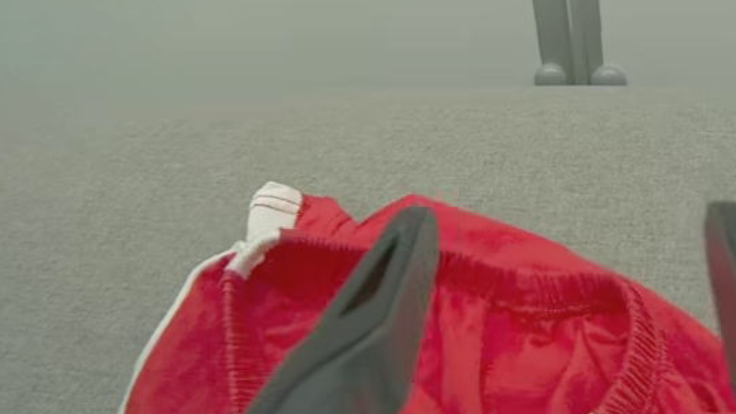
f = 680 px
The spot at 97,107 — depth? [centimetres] 61.0 centimetres
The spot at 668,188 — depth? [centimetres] 32.4 centimetres
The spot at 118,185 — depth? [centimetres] 47.2 centimetres
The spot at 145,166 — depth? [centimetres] 48.3 centimetres
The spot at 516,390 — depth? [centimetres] 21.6 centimetres
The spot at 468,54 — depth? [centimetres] 79.4 centimetres
